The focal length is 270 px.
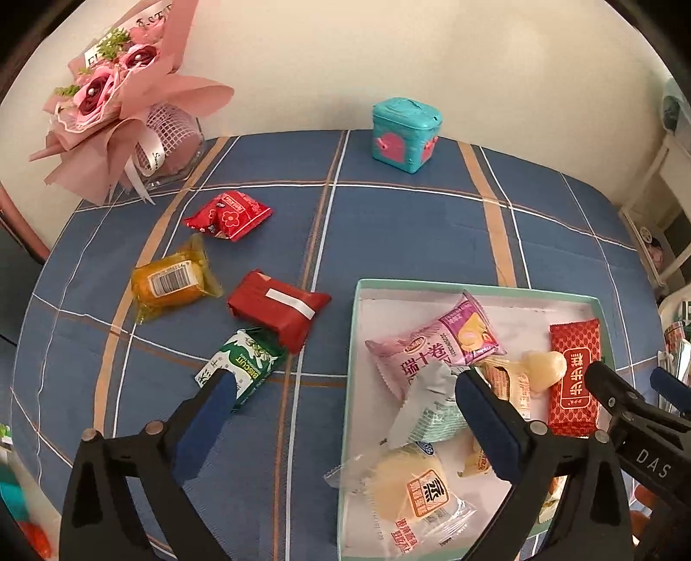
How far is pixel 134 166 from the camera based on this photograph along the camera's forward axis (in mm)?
236

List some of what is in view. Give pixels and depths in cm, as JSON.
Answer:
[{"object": "tray", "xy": [351, 389], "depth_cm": 18.6}, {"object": "red pack", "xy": [277, 309], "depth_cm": 21.3}, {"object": "green biscuit pack", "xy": [242, 367], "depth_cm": 18.9}]

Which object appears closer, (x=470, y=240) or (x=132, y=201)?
(x=470, y=240)

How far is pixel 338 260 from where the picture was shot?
10.22 inches

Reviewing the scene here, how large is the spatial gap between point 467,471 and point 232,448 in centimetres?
18.5

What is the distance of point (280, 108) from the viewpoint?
1.169 ft

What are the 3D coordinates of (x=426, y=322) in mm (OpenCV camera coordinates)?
(73, 23, 227)

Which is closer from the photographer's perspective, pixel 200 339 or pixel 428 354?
pixel 428 354

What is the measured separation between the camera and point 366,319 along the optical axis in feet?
0.754

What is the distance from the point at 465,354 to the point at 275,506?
7.59 inches

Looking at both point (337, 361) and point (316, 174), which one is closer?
point (337, 361)

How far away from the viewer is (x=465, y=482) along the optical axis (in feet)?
0.530

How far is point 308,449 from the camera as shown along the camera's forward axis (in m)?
0.183

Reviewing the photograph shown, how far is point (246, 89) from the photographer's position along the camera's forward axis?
0.317 metres

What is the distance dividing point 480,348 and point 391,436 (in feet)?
0.308

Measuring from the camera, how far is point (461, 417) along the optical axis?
161 millimetres

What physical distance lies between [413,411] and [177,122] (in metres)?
0.402

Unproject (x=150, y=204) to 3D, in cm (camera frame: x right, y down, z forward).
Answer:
(-30.9, -14.7, 32.0)
